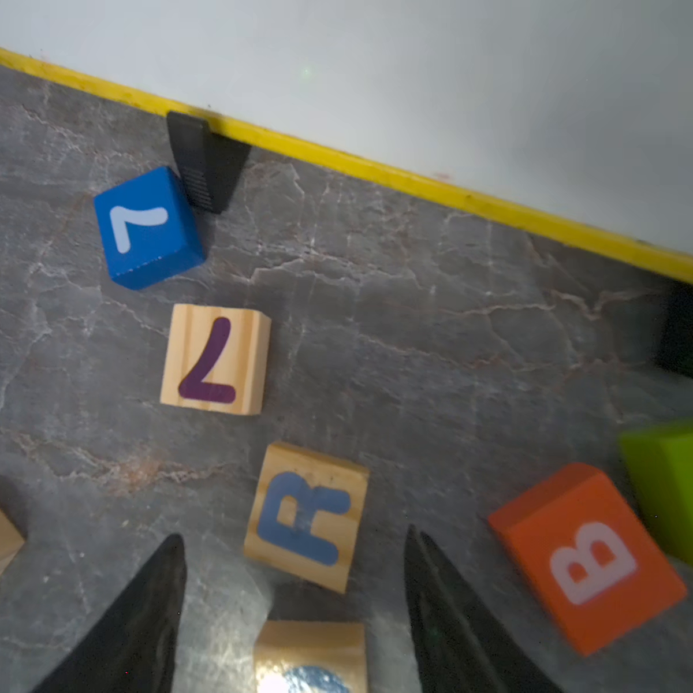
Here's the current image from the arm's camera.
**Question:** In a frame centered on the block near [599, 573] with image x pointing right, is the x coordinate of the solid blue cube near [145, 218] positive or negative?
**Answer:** negative

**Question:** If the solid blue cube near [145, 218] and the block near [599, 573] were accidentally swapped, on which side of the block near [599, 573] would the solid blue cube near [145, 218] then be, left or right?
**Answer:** right

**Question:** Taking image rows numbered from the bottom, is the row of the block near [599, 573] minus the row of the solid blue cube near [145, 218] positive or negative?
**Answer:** negative

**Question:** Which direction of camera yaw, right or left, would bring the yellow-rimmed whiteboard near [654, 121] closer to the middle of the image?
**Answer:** right

